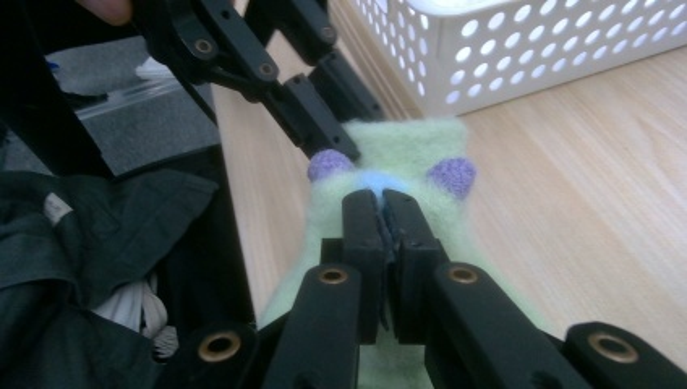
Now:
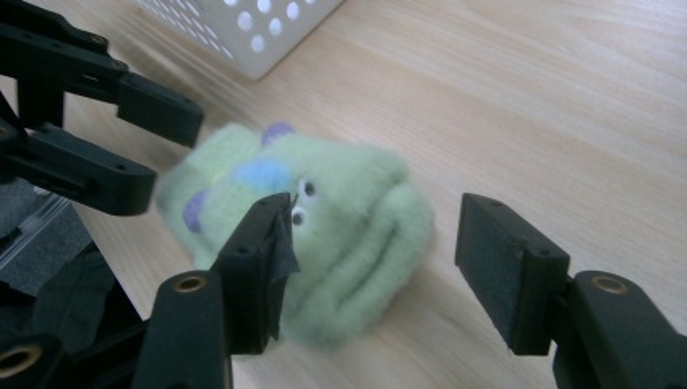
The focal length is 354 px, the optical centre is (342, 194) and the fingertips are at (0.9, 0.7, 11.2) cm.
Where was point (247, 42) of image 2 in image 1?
[445, 93]
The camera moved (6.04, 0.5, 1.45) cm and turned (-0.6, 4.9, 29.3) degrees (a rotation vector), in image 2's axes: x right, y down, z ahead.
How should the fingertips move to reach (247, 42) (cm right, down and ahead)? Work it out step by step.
In image 1: (445, 93)
Lens distortion: small
Corrected for the turn = (445, 93) rotated by (0.6, -4.9, -29.3) degrees = (352, 61)
Disparity in x = 352 - 247 = 105 px
Pixels from centre = 352 - 342 = 10 px
Depth = (focal length · move right - pixels from centre · move ahead) / disparity = (354 · 6.04 - 10 · 1.45) / 105 = (2138.16 - 14.5) / 105 = 2123.66 / 105 = 20.2 cm
Right of the camera = (x - centre x) · depth / focal length = (247 - 342) · 20.2 / 354 = -5.4 cm
Down from the camera = (y - centre y) · depth / focal length = (42 - 194) · 20.2 / 354 = -8.7 cm
From the fingertips = (right, down, depth) - fingertips = (-5.4, -8.7, 20.2) - (0.9, 0.7, 11.2) = (-6.3, -9.4, 9.0) cm
Between the fingers? no
